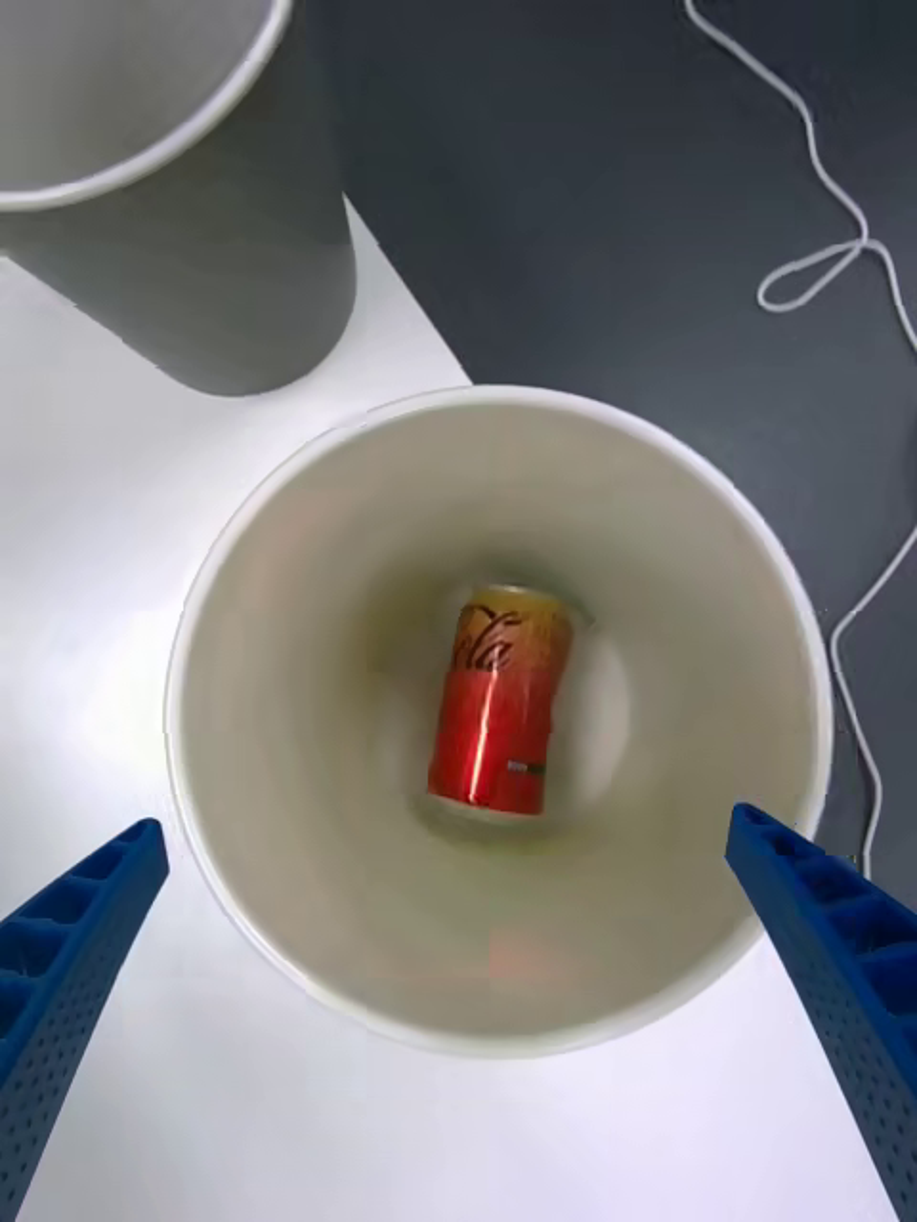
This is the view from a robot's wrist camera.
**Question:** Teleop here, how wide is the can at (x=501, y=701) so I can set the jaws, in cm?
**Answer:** 5.7 cm

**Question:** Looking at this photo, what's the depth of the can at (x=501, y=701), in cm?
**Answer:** 38.1 cm

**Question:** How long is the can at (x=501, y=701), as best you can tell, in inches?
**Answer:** 4.5 in

